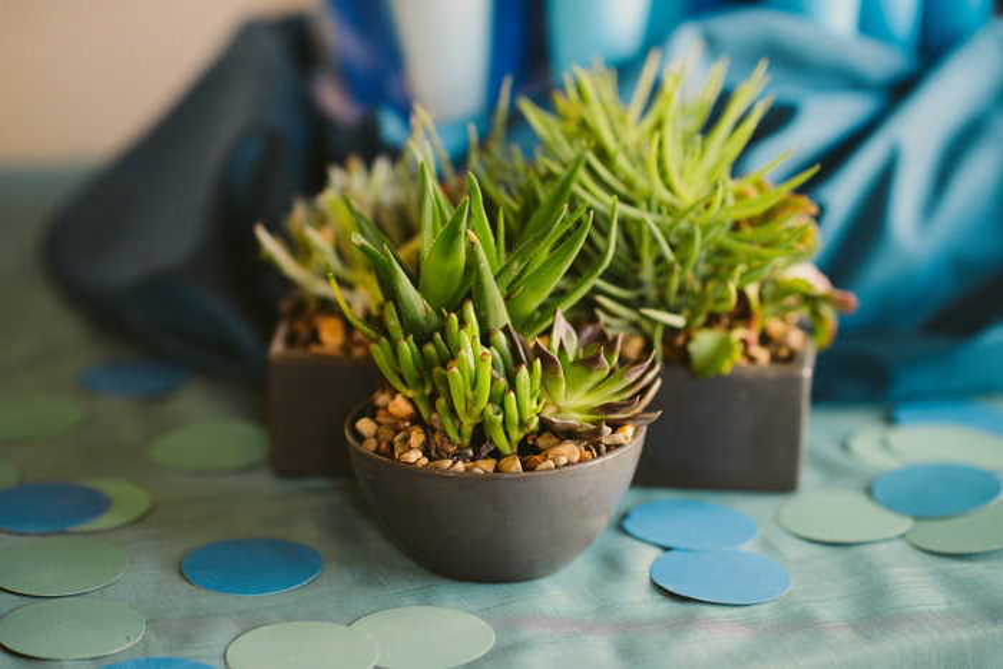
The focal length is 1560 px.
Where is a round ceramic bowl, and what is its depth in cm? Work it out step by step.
Position in the image: (495, 512)
Edge pixels: (368, 503), (612, 512)
Size in pixels = sqrt((612 - 368)^2 + (512 - 503)^2) = 244 px
Actual size: about 8.6 cm
Depth = focal length * actual size / size in pixels = 1560 * 8.6 / 244 = 55.0 cm
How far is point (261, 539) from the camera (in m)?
0.604
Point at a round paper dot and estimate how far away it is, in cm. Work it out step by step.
Position in the image: (251, 566)
Edge pixels: (181, 568), (323, 563)
Size in pixels = sqrt((323 - 181)^2 + (568 - 563)^2) = 142 px
Actual size: about 5.3 cm
Depth = focal length * actual size / size in pixels = 1560 * 5.3 / 142 = 58.2 cm
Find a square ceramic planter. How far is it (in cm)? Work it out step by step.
Position in the image: (730, 427)
Edge pixels: (641, 459), (810, 403)
Size in pixels = sqrt((810 - 641)^2 + (459 - 403)^2) = 178 px
Actual size: about 7.2 cm
Depth = focal length * actual size / size in pixels = 1560 * 7.2 / 178 = 63.1 cm
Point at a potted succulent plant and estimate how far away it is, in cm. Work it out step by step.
Position in the image: (692, 264)
Edge pixels: (611, 70), (787, 487)
Size in pixels = sqrt((787 - 611)^2 + (487 - 70)^2) = 453 px
Actual size: about 18.1 cm
Depth = focal length * actual size / size in pixels = 1560 * 18.1 / 453 = 62.3 cm
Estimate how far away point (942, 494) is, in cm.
63.5
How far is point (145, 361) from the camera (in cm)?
78.7
